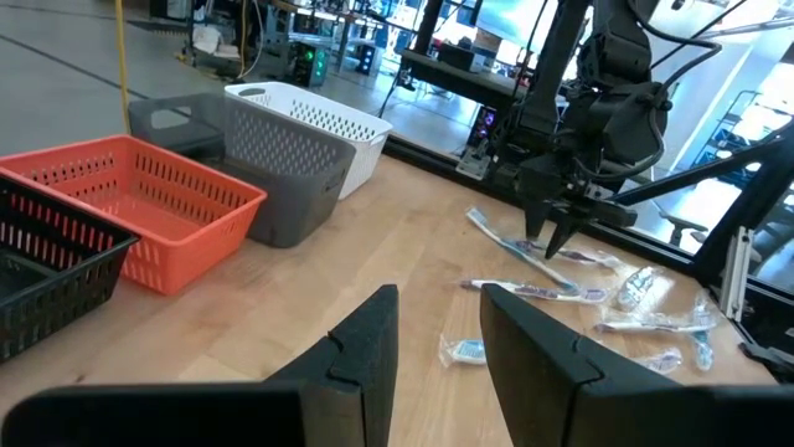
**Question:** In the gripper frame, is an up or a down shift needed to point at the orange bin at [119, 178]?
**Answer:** down

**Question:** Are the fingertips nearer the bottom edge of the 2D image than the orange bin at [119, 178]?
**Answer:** yep

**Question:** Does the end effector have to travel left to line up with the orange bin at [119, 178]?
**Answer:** yep

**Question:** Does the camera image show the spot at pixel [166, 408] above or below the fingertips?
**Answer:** below

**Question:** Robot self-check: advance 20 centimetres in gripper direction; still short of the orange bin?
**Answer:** yep

